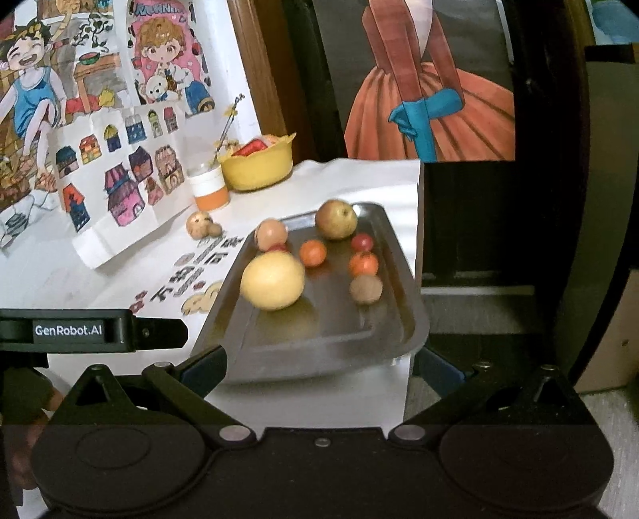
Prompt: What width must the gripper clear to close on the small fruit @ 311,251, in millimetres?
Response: 32 mm.

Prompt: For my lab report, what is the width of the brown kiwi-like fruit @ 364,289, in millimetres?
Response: 30 mm.

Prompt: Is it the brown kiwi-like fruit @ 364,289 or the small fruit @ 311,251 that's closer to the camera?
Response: The brown kiwi-like fruit.

